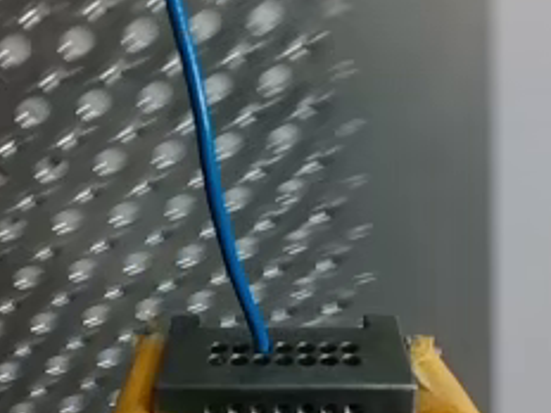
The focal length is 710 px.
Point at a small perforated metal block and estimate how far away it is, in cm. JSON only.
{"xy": [328, 388], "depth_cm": 11.1}
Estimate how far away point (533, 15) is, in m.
0.23
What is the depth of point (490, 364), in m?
0.29
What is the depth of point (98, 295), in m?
0.27
